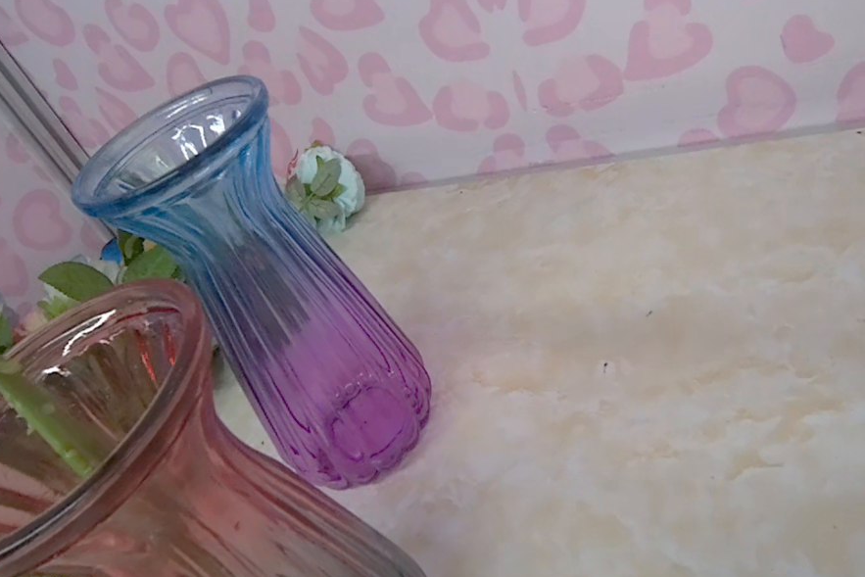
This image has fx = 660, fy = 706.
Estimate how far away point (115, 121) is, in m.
0.781
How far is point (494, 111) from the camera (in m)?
0.612
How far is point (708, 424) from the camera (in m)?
0.360
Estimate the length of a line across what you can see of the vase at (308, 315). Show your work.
Real span ≈ 23.4 cm
Edge pixels: (146, 116), (414, 444)
Apparent span = √((414 − 146)² + (444 − 116)²) = 424 px
